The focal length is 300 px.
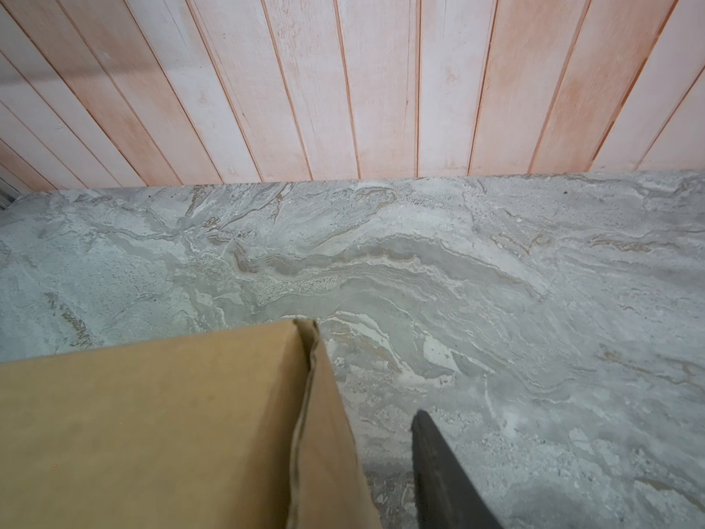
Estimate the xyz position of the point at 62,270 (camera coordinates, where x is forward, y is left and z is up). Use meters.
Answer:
(0.396, 0.381, -0.007)

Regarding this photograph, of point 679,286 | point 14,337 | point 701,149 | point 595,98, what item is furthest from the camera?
point 14,337

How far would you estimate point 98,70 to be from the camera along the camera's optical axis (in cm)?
34.8

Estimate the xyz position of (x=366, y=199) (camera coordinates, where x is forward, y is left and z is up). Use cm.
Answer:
(37.7, -1.8, 7.8)

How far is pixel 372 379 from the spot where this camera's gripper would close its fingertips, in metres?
0.170

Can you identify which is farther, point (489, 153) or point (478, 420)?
point (489, 153)

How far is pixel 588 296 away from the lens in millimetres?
266

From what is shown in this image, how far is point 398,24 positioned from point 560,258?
26.2 centimetres

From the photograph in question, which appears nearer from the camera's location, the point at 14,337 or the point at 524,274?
the point at 524,274

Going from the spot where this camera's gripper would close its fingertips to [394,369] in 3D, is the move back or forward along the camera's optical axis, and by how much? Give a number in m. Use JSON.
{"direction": "forward", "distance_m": 0.164}

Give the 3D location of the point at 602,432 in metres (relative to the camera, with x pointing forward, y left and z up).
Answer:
(0.212, -0.181, -0.113)

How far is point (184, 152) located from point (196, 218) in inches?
3.66

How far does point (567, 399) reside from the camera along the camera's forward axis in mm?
226

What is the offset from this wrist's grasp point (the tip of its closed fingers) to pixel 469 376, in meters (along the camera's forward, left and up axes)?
(0.151, -0.097, -0.039)

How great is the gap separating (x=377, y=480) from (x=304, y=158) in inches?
13.55

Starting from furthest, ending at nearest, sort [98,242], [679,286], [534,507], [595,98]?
[98,242], [595,98], [679,286], [534,507]

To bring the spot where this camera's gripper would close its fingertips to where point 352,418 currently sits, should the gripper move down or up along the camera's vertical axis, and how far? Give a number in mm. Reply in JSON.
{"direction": "down", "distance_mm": 69}

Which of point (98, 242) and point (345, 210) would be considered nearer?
point (345, 210)

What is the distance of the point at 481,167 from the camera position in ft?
1.205

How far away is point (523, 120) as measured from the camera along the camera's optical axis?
31.6 cm

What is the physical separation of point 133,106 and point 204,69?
0.122m

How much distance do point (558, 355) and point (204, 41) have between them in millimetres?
439

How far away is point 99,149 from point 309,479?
1.811 feet

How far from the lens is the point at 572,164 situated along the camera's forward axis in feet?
1.132

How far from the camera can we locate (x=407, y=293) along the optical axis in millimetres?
297

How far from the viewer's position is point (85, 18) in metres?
0.308

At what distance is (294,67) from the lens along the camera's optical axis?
1.028 ft
